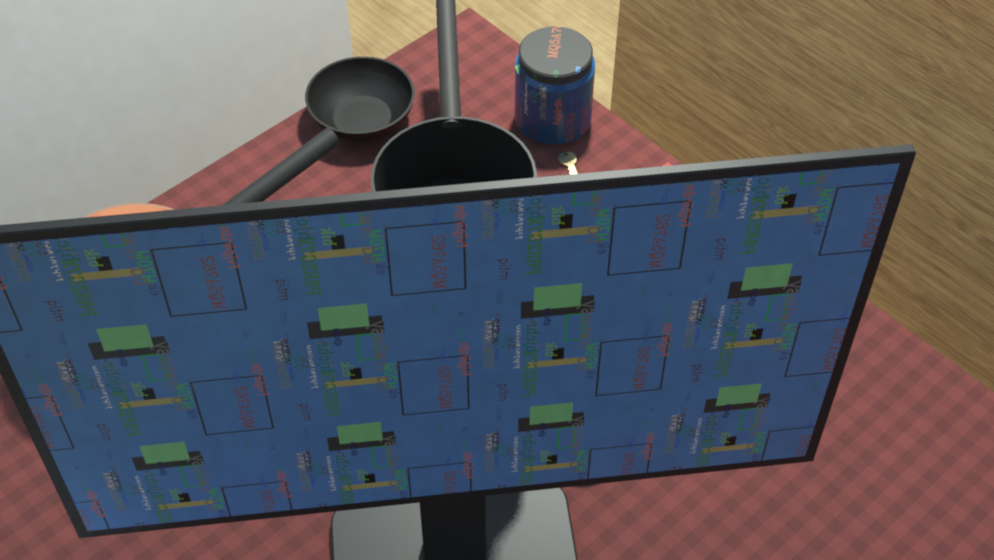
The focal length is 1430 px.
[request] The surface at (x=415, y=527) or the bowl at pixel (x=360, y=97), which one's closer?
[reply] surface at (x=415, y=527)
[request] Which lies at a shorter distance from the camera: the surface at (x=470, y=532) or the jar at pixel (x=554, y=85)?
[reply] surface at (x=470, y=532)
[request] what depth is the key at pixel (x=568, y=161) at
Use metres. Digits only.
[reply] 1.60
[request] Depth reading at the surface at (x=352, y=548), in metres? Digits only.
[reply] 1.29
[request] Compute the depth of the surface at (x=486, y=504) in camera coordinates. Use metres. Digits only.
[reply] 1.32
